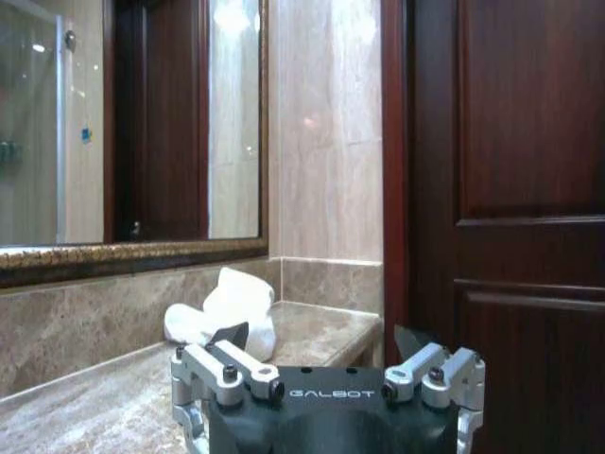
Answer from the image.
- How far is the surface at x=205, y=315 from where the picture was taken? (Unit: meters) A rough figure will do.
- approx. 0.64 m
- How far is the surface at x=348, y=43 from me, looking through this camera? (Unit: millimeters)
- approx. 1011 mm
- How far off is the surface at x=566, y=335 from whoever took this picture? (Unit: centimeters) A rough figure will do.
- approx. 81 cm
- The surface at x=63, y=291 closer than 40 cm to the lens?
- no
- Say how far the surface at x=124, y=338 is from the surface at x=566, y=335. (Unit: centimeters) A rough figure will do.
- approx. 107 cm
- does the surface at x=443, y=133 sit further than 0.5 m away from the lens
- yes
